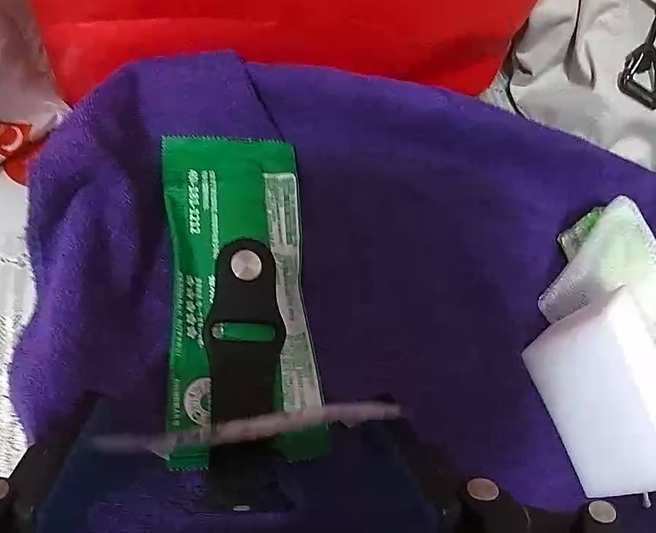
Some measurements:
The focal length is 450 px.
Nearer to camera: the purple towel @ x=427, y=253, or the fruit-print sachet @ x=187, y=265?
the fruit-print sachet
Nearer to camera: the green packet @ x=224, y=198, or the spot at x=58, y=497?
the spot at x=58, y=497
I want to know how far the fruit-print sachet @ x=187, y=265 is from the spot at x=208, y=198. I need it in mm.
29mm
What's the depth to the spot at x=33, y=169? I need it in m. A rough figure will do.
0.12m
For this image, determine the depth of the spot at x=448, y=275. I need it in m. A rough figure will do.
0.19m
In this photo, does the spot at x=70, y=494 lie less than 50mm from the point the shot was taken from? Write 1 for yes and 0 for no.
0
